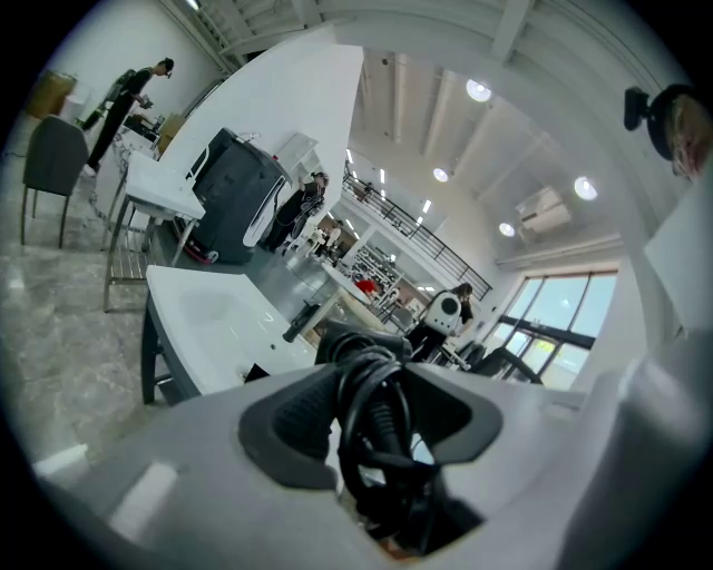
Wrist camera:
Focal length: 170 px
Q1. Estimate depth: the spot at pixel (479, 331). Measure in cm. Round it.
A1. 483 cm

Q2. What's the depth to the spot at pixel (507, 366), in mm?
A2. 562 mm

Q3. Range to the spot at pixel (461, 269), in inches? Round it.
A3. 219 in

